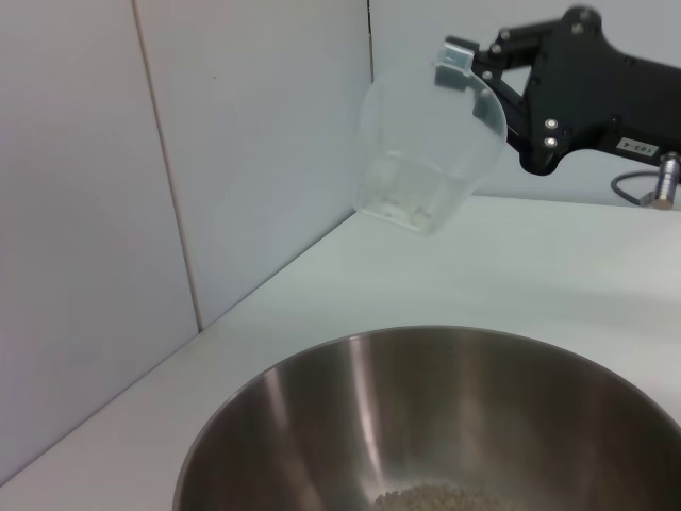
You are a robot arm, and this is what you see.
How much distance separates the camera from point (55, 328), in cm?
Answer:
44.6 cm.
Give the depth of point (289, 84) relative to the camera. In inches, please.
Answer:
25.7 in.
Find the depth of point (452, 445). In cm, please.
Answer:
38.8 cm.
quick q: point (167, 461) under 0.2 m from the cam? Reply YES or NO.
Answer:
NO.
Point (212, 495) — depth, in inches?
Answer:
12.2 in.
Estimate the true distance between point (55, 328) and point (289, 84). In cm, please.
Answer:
33.7 cm.
